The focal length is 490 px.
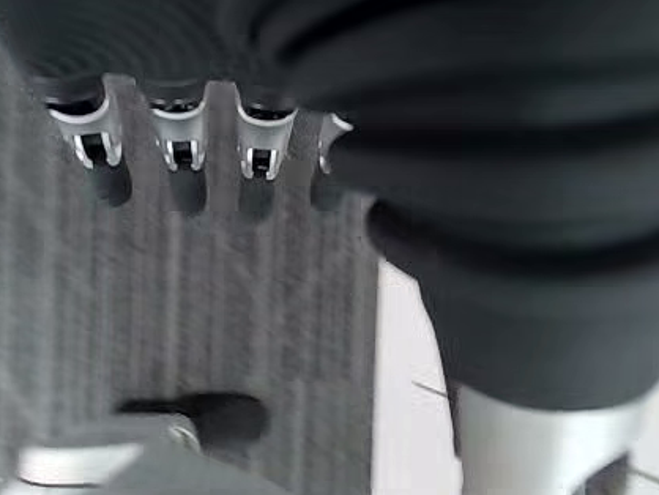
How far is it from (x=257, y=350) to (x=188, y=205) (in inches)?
15.52

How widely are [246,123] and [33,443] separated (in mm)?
541

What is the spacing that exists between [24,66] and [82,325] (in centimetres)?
52.0

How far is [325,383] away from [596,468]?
525 millimetres

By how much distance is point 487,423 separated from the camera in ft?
0.283

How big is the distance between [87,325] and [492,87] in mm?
582

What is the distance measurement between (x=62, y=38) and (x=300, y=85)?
0.038 metres

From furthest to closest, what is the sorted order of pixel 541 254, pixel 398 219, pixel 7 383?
pixel 7 383, pixel 398 219, pixel 541 254

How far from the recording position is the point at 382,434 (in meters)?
0.575

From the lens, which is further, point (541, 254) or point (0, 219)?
point (0, 219)

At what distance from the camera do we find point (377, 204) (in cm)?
7.9

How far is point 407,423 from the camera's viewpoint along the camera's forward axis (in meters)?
0.511

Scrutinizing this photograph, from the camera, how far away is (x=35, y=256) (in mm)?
533

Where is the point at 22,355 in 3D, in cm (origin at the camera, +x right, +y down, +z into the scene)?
(-35.0, 12.3, 52.0)

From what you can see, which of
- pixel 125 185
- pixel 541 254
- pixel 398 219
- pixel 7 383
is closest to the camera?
pixel 541 254

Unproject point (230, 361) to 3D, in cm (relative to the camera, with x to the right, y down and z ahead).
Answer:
(-11.8, 13.7, 57.1)

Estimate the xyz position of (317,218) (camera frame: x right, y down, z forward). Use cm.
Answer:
(-1.5, -3.5, 60.8)

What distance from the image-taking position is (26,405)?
1.692ft

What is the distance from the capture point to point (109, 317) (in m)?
0.545

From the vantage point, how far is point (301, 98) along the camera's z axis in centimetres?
6.9

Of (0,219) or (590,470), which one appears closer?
(590,470)

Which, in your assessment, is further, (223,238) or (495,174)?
(223,238)

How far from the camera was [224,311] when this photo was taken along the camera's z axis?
574mm
